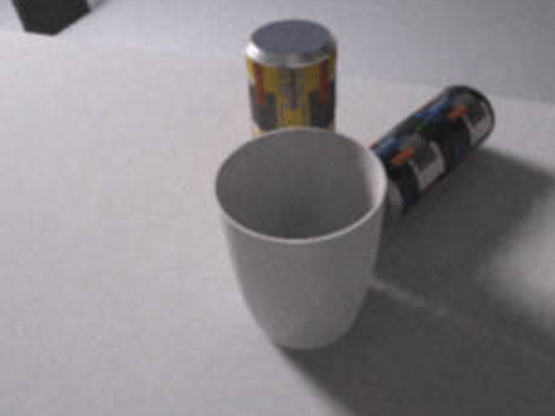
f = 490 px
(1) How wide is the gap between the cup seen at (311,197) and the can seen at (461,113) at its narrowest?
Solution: 38 mm
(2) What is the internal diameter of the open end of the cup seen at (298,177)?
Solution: 81 mm
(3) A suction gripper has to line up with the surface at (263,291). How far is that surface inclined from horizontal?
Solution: 87°
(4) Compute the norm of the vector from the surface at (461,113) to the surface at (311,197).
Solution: 144 mm
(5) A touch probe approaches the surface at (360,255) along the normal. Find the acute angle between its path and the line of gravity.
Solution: 88°
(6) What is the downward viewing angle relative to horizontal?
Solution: 44°
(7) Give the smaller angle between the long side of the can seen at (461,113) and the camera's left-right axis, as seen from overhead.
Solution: 45°
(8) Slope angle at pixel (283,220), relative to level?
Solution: 84°
